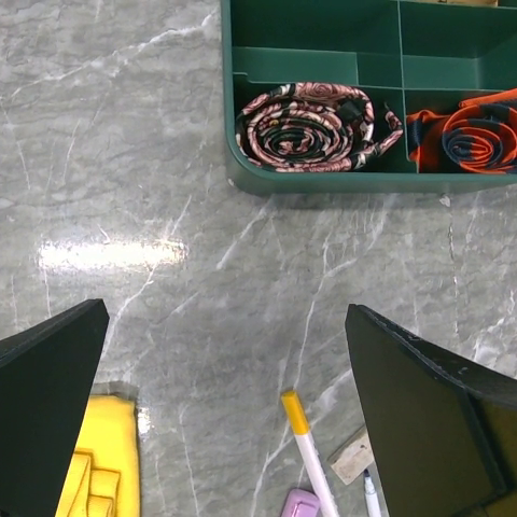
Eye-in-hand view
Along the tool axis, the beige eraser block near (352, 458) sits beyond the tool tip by 6 millimetres.
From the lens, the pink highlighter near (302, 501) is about 306 millimetres away.
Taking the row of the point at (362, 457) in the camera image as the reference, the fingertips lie above it.
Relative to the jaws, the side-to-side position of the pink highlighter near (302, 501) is 50 millimetres right.
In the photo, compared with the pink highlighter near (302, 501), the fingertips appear higher.
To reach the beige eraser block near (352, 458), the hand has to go right.
